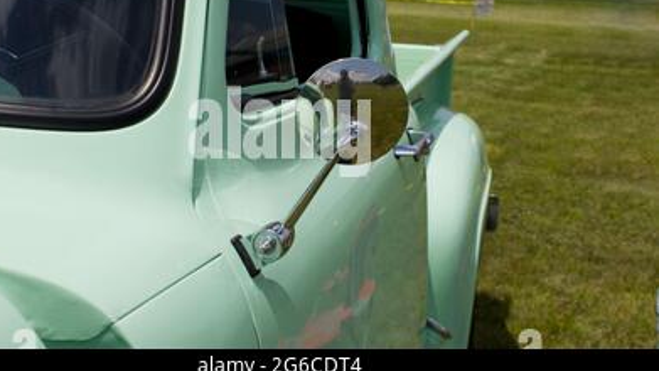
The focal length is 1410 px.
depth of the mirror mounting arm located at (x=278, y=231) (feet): 5
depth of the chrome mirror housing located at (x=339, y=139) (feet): 5
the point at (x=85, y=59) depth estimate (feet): 5
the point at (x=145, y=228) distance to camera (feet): 5
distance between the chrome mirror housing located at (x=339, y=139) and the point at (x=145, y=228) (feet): 1
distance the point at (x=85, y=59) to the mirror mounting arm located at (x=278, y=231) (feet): 1
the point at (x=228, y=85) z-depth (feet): 5
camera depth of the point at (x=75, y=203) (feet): 5
